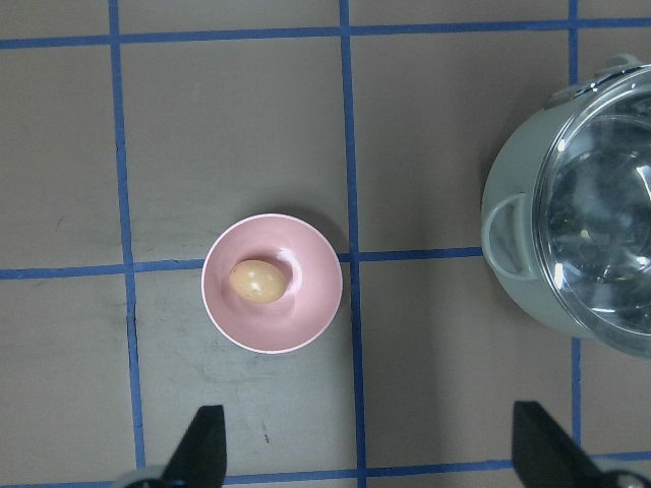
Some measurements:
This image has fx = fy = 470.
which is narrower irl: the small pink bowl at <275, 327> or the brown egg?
brown egg
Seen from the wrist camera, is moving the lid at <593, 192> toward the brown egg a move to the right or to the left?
left
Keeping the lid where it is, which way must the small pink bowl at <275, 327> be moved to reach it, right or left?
right
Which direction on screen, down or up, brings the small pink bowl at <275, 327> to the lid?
up
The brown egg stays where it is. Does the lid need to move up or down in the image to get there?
down
